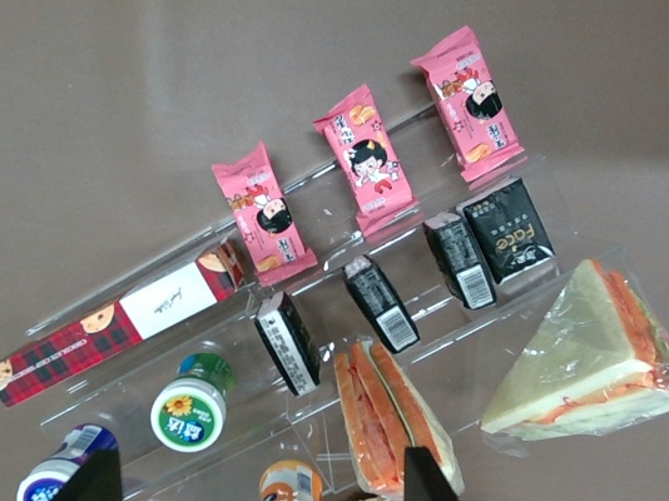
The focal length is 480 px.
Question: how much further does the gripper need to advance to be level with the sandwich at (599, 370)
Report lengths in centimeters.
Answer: 13.1

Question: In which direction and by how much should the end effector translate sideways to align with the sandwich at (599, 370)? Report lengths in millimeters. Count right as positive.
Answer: +189

